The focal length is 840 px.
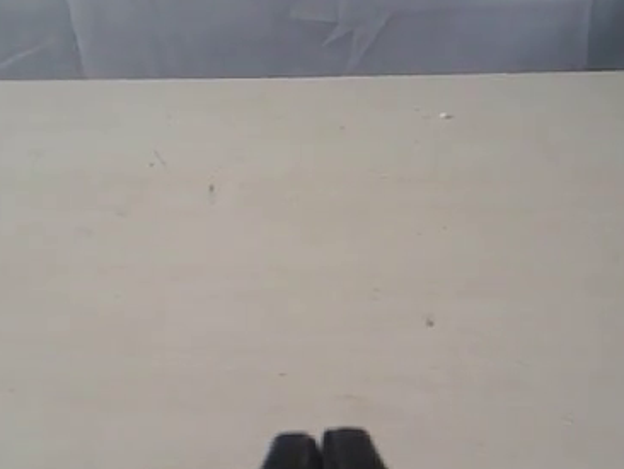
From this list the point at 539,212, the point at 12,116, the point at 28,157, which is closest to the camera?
the point at 539,212

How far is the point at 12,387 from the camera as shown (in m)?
0.383

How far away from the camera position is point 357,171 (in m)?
0.549

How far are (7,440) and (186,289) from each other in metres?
0.123

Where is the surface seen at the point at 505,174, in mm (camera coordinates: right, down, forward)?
(124, -38, 540)

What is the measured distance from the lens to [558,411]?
362 mm

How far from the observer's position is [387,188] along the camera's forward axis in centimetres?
52.9

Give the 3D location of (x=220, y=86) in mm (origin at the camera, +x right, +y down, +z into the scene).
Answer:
(-73, -118, 674)

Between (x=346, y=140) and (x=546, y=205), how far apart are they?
150 mm

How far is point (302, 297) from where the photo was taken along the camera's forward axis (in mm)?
436

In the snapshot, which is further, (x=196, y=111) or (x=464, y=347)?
(x=196, y=111)

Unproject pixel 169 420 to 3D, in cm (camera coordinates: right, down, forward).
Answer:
(-6.2, 8.1, 36.3)

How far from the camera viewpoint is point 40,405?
37.3cm

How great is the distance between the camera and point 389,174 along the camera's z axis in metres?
0.544

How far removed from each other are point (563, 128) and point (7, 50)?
1.757 feet

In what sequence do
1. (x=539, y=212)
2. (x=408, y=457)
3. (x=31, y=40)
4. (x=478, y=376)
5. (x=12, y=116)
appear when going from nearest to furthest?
(x=408, y=457) → (x=478, y=376) → (x=539, y=212) → (x=12, y=116) → (x=31, y=40)

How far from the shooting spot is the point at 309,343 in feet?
1.326

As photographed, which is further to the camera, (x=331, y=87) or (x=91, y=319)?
(x=331, y=87)

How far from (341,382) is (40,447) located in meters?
0.133

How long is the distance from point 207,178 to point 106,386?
0.196m

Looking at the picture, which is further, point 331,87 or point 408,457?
point 331,87

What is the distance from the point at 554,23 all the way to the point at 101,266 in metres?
0.492

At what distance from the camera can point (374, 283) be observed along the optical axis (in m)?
0.444
